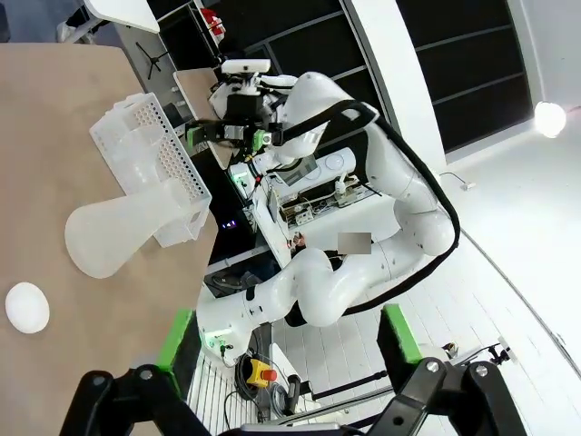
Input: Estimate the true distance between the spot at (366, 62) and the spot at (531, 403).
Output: 475 centimetres
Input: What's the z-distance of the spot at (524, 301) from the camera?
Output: 243 centimetres
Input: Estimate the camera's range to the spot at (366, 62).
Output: 447 centimetres
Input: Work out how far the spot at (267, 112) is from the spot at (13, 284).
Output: 46 centimetres
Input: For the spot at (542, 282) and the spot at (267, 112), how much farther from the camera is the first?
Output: 194 centimetres
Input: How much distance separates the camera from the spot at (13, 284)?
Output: 25 centimetres
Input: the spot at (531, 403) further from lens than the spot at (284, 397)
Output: yes
